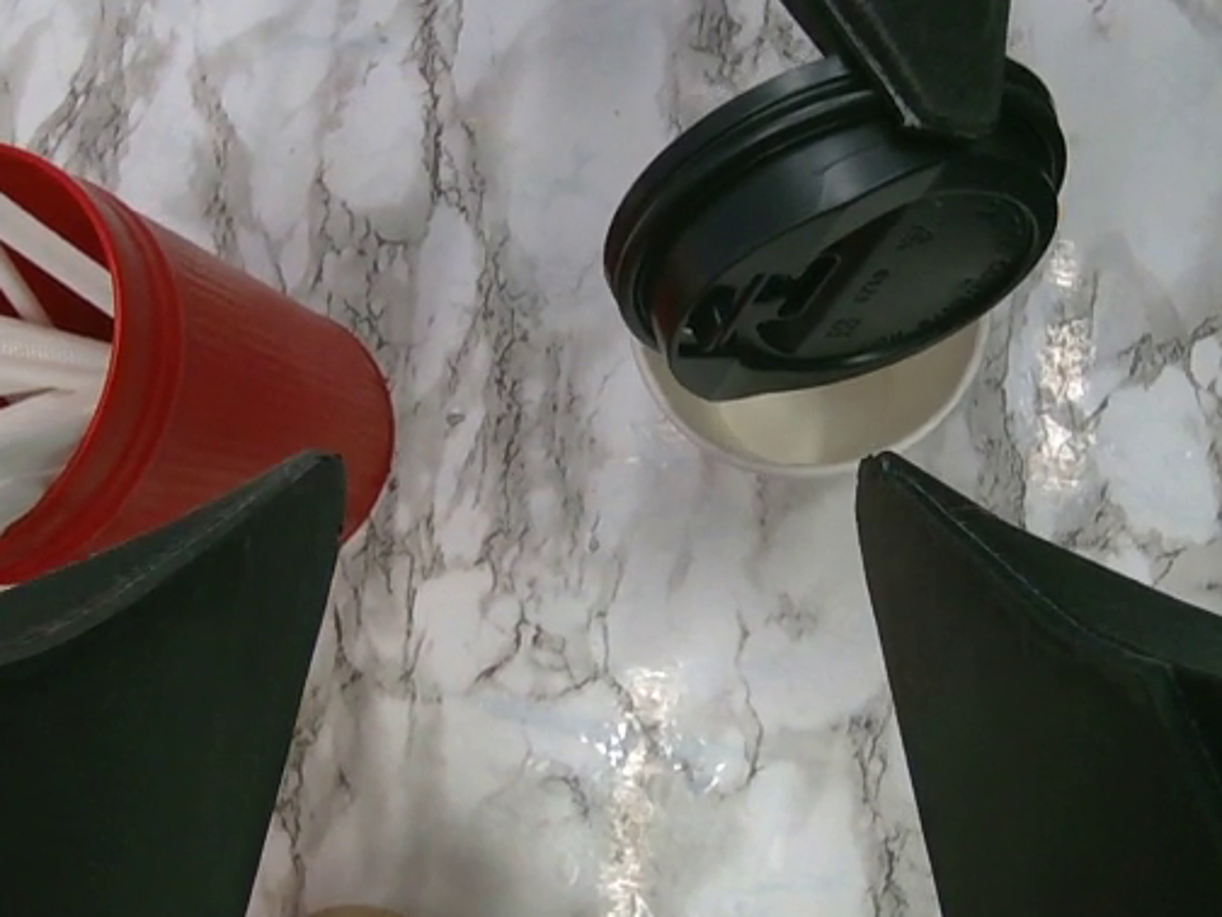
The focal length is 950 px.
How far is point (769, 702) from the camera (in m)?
0.317
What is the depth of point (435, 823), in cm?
32.5
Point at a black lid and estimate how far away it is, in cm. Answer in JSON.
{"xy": [806, 243], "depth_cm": 15.6}
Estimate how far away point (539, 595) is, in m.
0.337
